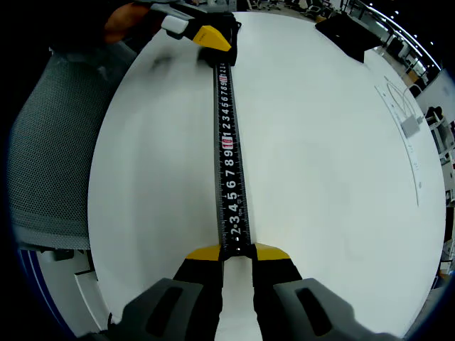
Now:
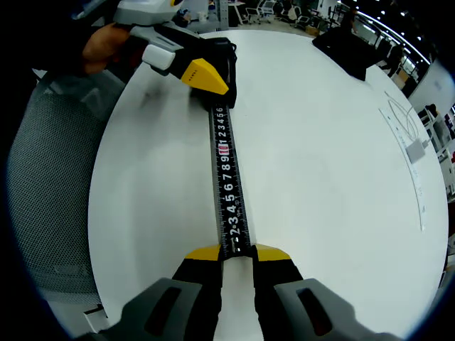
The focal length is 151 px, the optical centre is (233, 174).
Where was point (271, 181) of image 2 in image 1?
[263, 121]
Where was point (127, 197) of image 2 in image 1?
[132, 136]
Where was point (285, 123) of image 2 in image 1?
[279, 82]
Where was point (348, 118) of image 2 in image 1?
[342, 89]
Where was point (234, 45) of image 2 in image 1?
[240, 23]
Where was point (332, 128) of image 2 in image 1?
[324, 92]
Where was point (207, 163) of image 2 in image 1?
[207, 105]
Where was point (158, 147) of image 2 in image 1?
[166, 96]
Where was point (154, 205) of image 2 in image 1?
[156, 139]
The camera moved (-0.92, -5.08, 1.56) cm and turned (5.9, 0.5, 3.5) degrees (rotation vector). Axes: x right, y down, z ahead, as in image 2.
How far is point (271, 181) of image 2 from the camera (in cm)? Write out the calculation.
In image 1: (263, 121)
Lens distortion: small
Without the rotation = (263, 121) rotated by (-5.9, -0.5, -3.5) degrees = (258, 136)
Disparity in y = 136 − 181 = -45 px
Pixels from centre = 136 − 174 = -38 px
Depth = (focal length × move down − pixels from centre × move ahead) ÷ disparity = (151 × (-5.08) − (-38) × 1.56) ÷ (-45) = (-767.08 − (-59.28)) ÷ (-45) = -707.8 ÷ (-45) = 15.7 cm
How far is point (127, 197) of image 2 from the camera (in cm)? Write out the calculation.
In image 1: (132, 136)
Lens distortion: too large to triangulate
Depth by eye ≈ 14.3 cm
